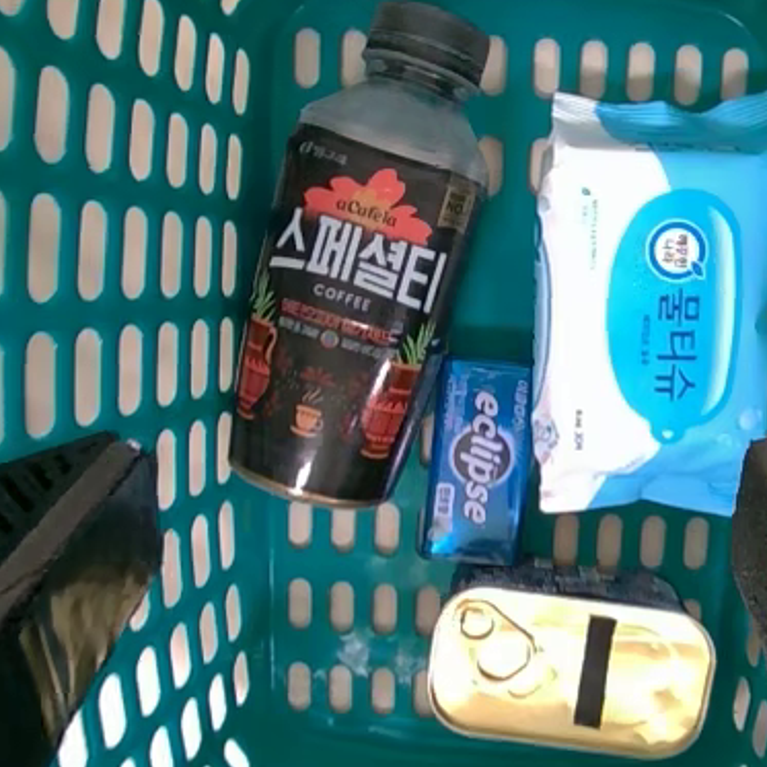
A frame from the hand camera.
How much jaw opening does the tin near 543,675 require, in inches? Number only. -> 2.5
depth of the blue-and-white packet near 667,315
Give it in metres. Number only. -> 0.266
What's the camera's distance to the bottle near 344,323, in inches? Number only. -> 9.9
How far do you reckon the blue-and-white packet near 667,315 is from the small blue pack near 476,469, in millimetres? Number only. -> 92
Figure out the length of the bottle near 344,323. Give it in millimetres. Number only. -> 164
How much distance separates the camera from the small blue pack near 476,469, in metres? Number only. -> 0.301
